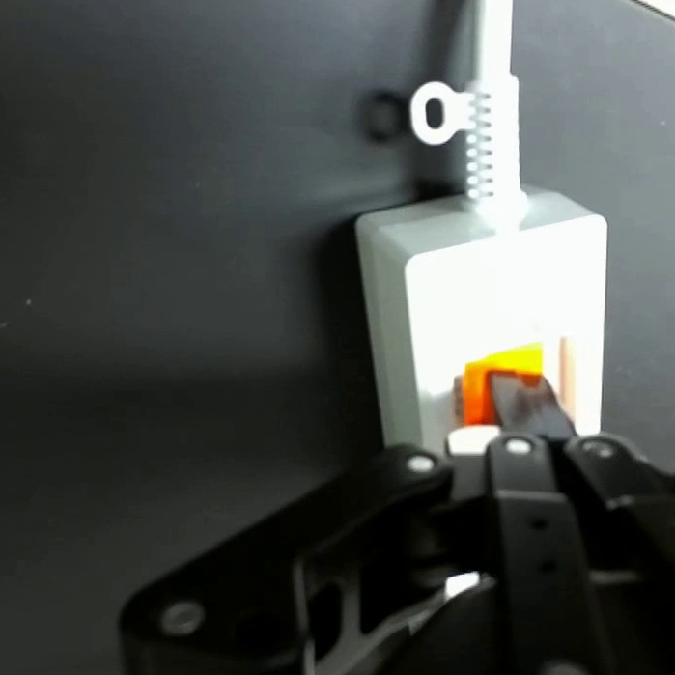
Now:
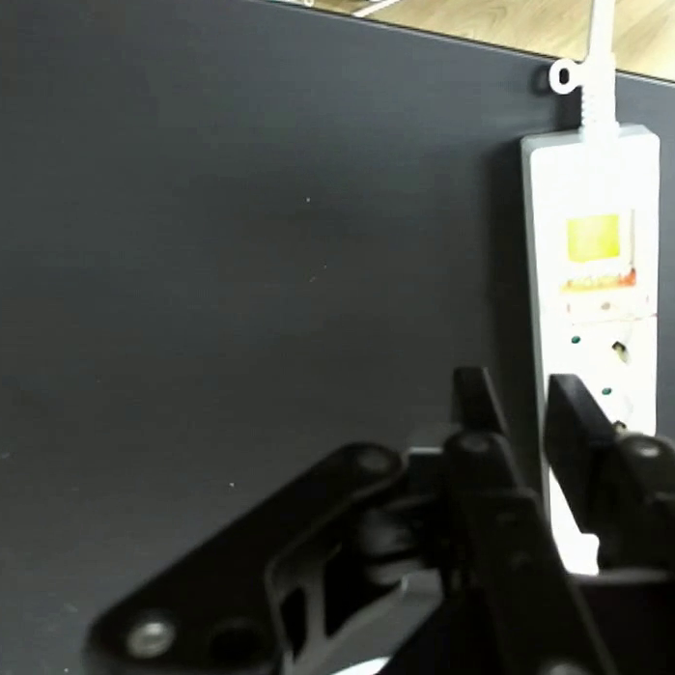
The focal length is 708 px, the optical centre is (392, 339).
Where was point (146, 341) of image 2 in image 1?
out of view
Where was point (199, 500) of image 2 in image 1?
out of view
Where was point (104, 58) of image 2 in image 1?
out of view
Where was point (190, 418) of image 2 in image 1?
out of view
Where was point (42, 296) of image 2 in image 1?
out of view
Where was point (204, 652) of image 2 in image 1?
on the gripper
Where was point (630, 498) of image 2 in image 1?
on the gripper
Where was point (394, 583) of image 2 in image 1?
on the gripper
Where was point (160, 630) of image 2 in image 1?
on the gripper
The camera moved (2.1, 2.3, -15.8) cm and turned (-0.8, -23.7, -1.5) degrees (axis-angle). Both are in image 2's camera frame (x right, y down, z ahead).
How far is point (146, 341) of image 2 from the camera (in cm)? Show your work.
Same point in image 1: out of view, so can't triangulate
Depth ≈ 36.1 cm
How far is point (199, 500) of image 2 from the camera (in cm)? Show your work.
Same point in image 1: out of view, so can't triangulate
Depth ≈ 40.2 cm
